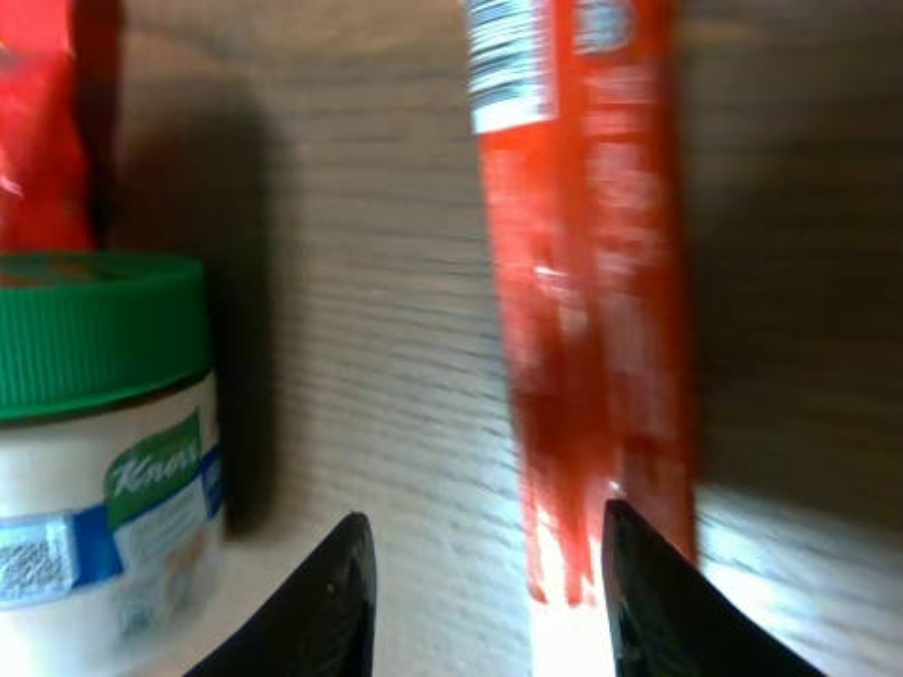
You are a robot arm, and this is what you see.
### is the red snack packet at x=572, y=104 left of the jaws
No

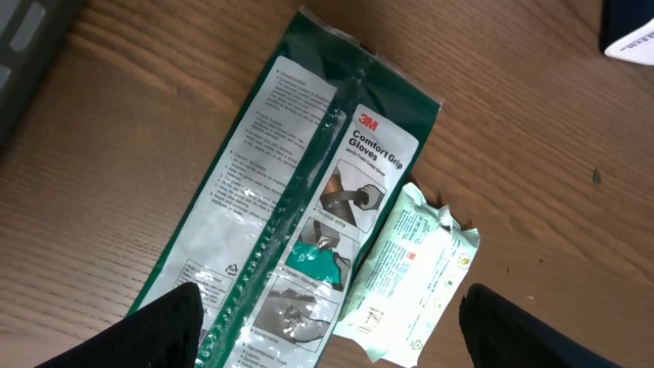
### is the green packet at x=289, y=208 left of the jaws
Yes

